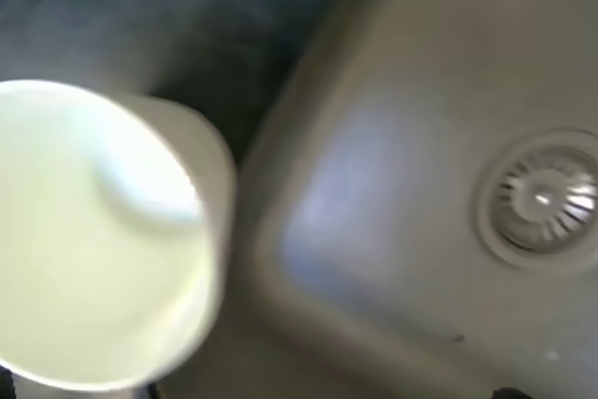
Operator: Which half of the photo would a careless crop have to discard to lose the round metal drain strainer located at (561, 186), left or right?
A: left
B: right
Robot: B
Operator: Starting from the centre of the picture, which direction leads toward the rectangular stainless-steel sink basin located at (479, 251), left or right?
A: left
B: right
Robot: B
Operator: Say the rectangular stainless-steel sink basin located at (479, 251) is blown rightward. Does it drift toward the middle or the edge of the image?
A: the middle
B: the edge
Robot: B
